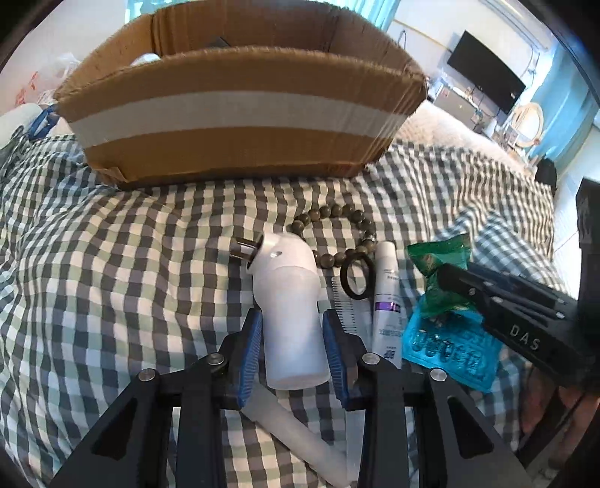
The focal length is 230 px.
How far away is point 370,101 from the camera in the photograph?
5.05 inches

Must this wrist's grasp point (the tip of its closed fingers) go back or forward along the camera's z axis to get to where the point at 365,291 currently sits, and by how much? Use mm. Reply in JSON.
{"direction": "forward", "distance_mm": 47}

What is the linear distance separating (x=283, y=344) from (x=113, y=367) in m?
0.099

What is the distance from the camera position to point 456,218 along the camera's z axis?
24.2cm

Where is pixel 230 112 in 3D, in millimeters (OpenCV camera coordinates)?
(-39, -92, 123)

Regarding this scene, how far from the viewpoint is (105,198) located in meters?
0.150

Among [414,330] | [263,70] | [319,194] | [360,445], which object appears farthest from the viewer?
[319,194]

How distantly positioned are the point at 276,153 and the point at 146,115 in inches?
4.17

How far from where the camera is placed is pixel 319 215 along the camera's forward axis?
20.7 cm

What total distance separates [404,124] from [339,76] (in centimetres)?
22.6

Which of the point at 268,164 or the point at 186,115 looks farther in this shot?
the point at 268,164

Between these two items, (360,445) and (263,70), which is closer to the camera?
(263,70)

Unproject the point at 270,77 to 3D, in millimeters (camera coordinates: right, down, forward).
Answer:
(-12, -103, 103)

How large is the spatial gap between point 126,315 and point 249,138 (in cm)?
14.4

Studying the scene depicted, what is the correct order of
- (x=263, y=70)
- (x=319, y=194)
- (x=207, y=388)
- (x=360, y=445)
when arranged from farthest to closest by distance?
(x=319, y=194), (x=360, y=445), (x=263, y=70), (x=207, y=388)

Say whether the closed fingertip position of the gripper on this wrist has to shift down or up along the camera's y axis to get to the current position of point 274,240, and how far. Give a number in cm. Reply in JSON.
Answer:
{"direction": "up", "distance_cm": 4.5}

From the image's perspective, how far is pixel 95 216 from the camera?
12.6 cm

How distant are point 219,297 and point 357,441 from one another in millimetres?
144

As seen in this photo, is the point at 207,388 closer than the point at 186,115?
Yes

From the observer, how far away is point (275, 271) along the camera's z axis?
0.128 meters

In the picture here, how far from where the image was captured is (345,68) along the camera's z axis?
0.101 meters

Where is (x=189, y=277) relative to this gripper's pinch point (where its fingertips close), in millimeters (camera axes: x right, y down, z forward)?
(-69, -21, 17)

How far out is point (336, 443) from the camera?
0.120 meters

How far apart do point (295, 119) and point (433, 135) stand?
0.269 meters

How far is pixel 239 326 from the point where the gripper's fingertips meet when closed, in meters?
0.039

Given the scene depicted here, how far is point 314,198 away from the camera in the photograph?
0.706ft

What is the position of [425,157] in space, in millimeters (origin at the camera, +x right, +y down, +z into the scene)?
(185, -138, 258)
